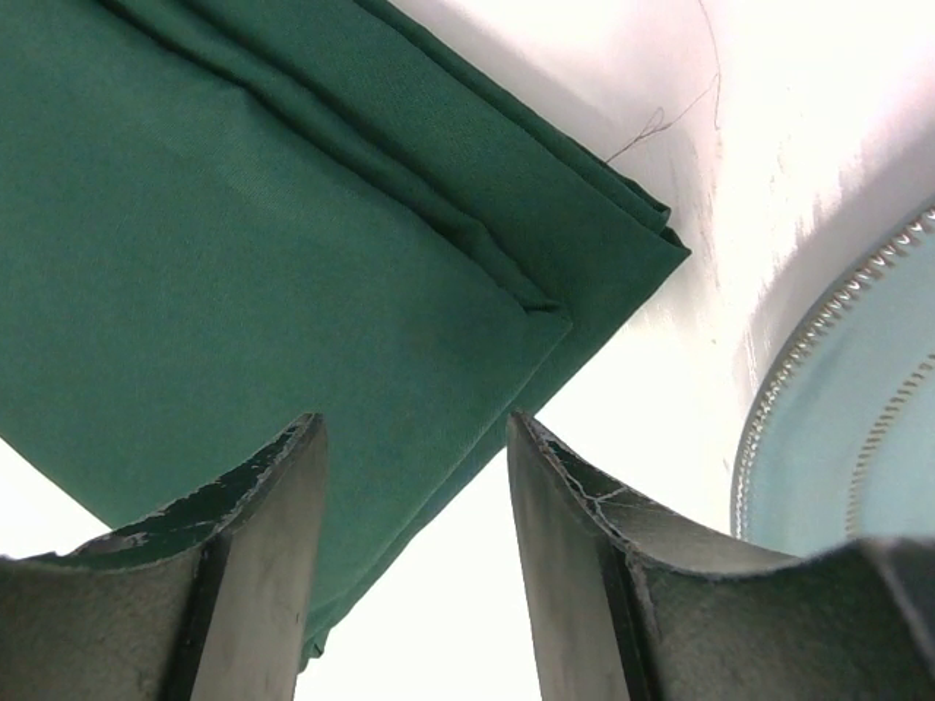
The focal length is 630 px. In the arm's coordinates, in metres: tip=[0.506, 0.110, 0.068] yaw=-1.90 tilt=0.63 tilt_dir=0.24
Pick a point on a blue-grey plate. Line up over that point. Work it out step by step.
Blue-grey plate: at (890, 449)
Spot straight below the gripper: (462, 367)
Error right in the picture ≈ 0.110 m
Error up in the picture ≈ -0.011 m
Picture right, in the arm's axes = (cos(yaw), sin(yaw)) = (cos(-1.90), sin(-1.90)) = (-0.323, -0.946)
Picture up, in the arm's axes = (-sin(yaw), cos(yaw)) = (0.946, -0.323)
Move = error right × picture right + error up × picture up = 0.110 × (-0.323, -0.946) + (-0.011) × (0.946, -0.323) = (-0.046, -0.101) m
New position = tip + move = (0.506, 0.110) + (-0.046, -0.101) = (0.460, 0.009) m
Length of the move = √((-0.046)² + (-0.101)²) = 0.111 m
Lined up to begin with (within 0.02 m)? 0.111 ≥ 0.02, so no
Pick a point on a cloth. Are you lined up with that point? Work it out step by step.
Cloth: at (202, 218)
Spot straight below the gripper: (462, 367)
Error right in the picture ≈ -0.091 m
Error up in the picture ≈ 0.037 m
Picture right, in the arm's axes = (cos(yaw), sin(yaw)) = (cos(-1.90), sin(-1.90)) = (-0.323, -0.946)
Picture up, in the arm's axes = (-sin(yaw), cos(yaw)) = (0.946, -0.323)
Move = error right × picture right + error up × picture up = -0.091 × (-0.323, -0.946) + 0.037 × (0.946, -0.323) = (0.064, 0.074) m
New position = tip + move = (0.506, 0.110) + (0.064, 0.074) = (0.570, 0.184) m
Length of the move = √(0.064² + 0.074²) = 0.098 m
Lined up (within 0.02 m)? 0.098 ≥ 0.02, so no
